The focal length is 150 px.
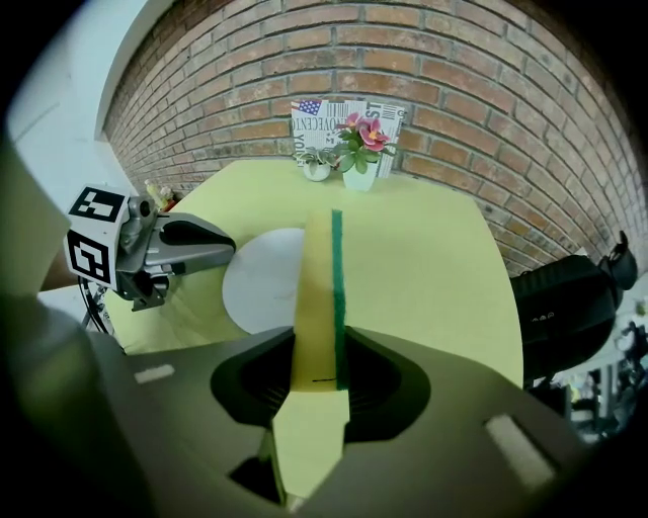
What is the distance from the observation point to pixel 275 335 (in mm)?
79

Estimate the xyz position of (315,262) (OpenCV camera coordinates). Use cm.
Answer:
(-0.7, 0.7, 11.4)

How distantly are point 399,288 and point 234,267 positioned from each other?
0.219 m

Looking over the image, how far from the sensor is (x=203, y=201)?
12.45 inches

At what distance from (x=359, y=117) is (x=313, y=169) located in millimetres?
134

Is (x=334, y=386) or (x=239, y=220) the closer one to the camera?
(x=334, y=386)

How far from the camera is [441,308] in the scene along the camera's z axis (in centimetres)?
16.1

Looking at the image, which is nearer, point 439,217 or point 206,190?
point 439,217

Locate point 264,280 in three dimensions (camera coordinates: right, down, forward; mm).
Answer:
(-76, 34, 185)

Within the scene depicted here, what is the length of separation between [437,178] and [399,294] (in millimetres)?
369

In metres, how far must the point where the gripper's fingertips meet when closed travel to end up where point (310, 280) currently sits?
0.034

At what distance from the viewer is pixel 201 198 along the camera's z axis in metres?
0.325

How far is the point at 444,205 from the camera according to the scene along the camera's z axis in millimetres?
286

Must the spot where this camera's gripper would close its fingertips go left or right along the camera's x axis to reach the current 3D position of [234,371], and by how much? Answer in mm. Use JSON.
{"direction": "left", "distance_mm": 26}

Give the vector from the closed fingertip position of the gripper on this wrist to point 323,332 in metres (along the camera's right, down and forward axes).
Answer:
(0.006, -0.004, -0.017)

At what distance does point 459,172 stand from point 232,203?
566mm

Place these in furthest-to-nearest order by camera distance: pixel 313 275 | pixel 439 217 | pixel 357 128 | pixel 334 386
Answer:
pixel 439 217 → pixel 357 128 → pixel 313 275 → pixel 334 386

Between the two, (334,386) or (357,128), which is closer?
(334,386)

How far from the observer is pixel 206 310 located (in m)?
0.163

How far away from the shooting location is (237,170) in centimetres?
41.4

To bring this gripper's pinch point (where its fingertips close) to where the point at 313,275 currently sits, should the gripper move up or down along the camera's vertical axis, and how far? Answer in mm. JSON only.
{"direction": "up", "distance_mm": 37}

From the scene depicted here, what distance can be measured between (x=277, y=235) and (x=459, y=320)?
278 millimetres

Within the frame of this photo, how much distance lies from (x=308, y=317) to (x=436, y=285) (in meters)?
0.183

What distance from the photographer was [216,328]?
0.494ft

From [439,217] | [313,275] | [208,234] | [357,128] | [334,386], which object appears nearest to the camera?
[334,386]

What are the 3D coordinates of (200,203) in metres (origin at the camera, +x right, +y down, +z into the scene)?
(-0.310, -0.125, 0.312)

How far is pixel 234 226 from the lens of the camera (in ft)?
0.838
